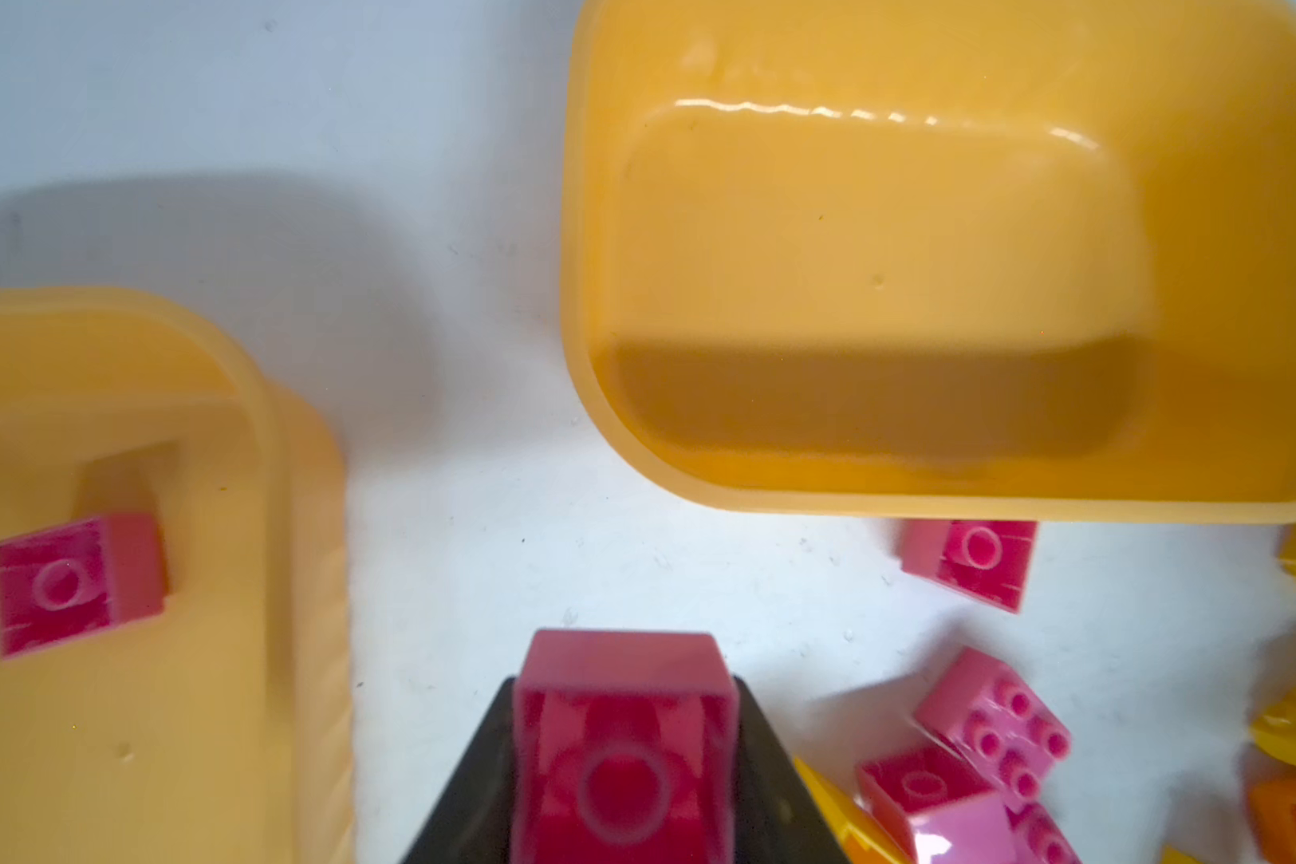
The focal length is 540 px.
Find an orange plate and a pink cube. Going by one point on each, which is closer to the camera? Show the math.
Orange plate: pixel (971, 216), depth ≈ 22.1 cm
Pink cube: pixel (625, 728), depth ≈ 7.5 cm
Depths: 7.5 < 22.1
Answer: pink cube
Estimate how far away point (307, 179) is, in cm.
20.7
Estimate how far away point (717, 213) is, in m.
0.212
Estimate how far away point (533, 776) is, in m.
0.075
